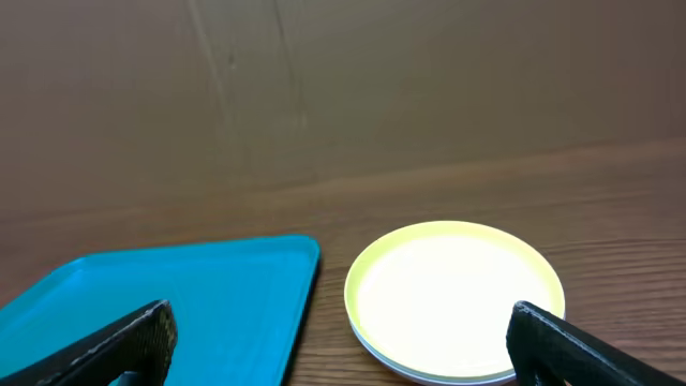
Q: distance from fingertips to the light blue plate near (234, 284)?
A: 35.7 cm
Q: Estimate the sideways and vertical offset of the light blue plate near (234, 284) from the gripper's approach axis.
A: 12.9 cm to the left, 20.5 cm down
